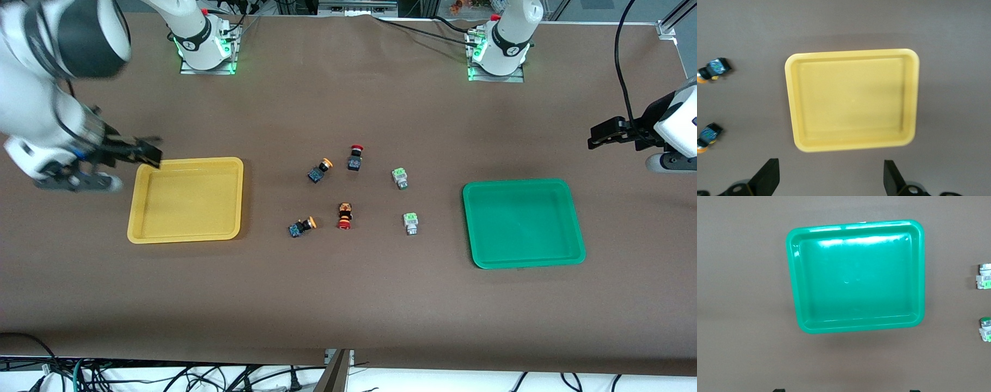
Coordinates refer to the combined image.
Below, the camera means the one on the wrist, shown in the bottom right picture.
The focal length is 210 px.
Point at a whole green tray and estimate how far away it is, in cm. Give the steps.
Position in the image: (803, 321)
Edge pixels: (791, 281), (925, 272)
Size in pixels = √((925 − 791)² + (281 − 272)²) = 134 px
True size ≈ 33.4 cm
Distance = focal length × true size ÷ size in pixels = 210 × 33.4 ÷ 134 = 52.3 cm
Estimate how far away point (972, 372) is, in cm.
62.2
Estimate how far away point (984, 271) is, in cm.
52.8
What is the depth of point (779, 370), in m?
0.616
